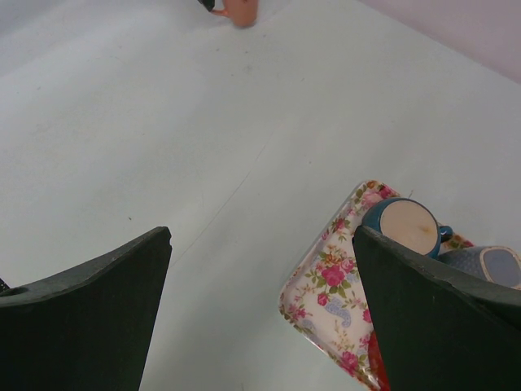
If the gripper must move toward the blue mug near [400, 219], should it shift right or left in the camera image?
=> right
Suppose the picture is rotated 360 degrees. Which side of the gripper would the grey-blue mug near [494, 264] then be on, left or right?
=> right
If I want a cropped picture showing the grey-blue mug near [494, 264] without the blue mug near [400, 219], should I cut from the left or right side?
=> left
